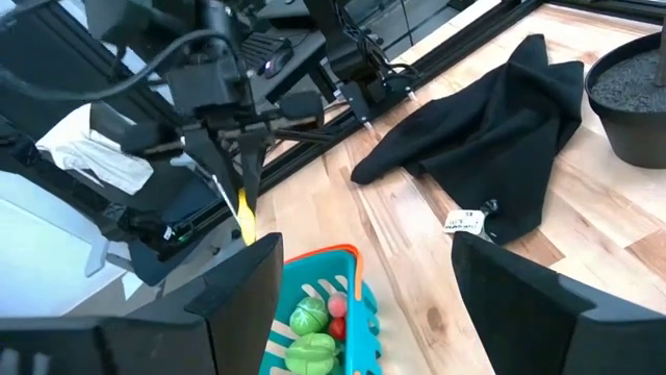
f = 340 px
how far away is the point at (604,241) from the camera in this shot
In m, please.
~0.343 m
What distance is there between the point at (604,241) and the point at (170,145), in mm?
~447 mm
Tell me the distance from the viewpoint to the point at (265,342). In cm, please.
~9.0 cm
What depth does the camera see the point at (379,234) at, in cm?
~51.1 cm
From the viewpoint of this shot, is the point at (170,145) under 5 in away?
no
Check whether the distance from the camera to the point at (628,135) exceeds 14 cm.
yes
